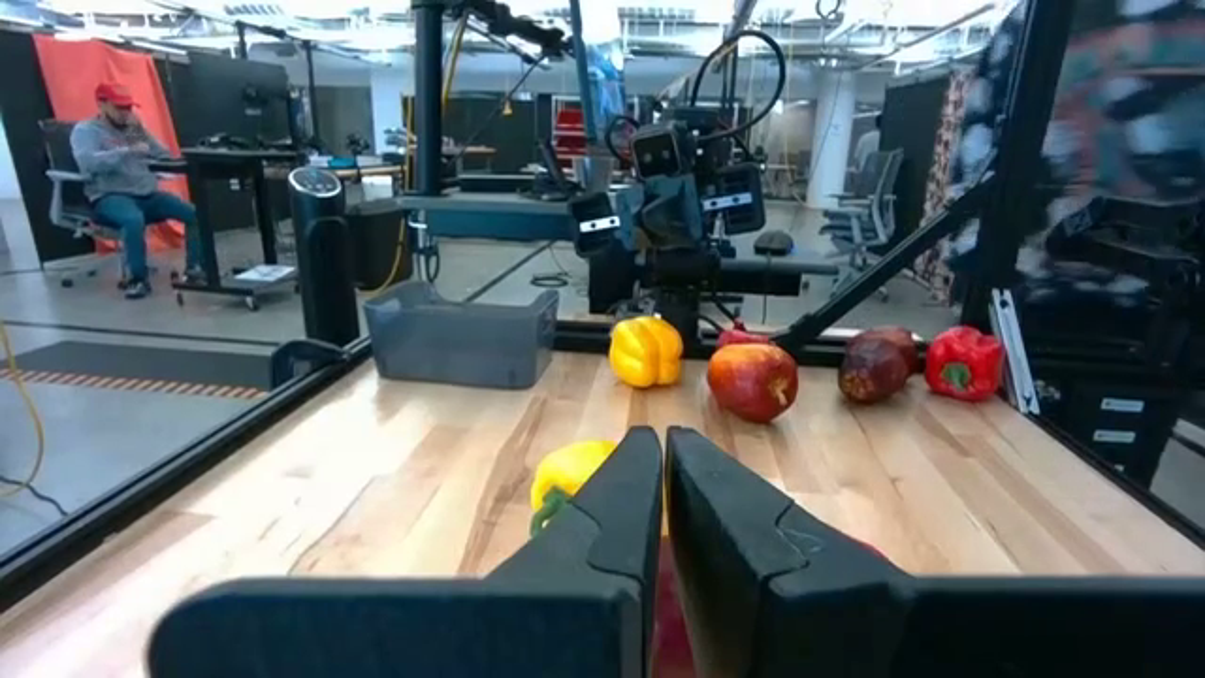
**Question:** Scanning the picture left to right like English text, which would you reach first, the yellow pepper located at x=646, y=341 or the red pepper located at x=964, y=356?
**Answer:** the yellow pepper

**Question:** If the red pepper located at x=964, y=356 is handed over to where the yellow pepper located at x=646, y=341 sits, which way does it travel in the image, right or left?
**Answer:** left

